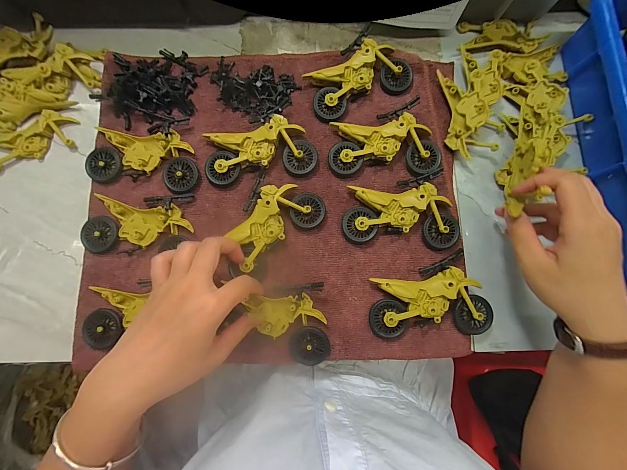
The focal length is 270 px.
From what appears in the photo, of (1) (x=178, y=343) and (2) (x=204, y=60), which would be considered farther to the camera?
(2) (x=204, y=60)

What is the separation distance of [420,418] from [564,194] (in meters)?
0.221

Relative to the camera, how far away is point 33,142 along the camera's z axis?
29.7 cm

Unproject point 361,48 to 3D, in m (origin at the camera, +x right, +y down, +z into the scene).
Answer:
(0.052, -0.205, 0.300)

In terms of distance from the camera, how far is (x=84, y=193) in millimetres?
293

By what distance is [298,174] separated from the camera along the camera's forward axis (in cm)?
29.6

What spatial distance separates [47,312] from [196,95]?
0.907 ft

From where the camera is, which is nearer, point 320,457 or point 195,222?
point 320,457

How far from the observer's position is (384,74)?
0.308m

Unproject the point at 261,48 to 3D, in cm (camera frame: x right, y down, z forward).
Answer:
(-6.2, -22.2, 32.5)

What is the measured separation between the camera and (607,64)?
0.867 ft

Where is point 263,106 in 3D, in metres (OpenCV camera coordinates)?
(-0.056, -0.142, 0.302)

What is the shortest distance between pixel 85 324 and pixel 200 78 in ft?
0.936

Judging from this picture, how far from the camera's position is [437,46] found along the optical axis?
1.080ft

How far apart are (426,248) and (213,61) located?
0.318 meters

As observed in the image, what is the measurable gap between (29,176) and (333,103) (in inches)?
13.52

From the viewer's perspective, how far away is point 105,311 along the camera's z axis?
0.880 feet

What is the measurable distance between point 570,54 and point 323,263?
0.369m

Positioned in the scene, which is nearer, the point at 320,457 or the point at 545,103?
the point at 320,457

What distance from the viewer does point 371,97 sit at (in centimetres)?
31.2

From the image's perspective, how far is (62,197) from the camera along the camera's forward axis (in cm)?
29.4
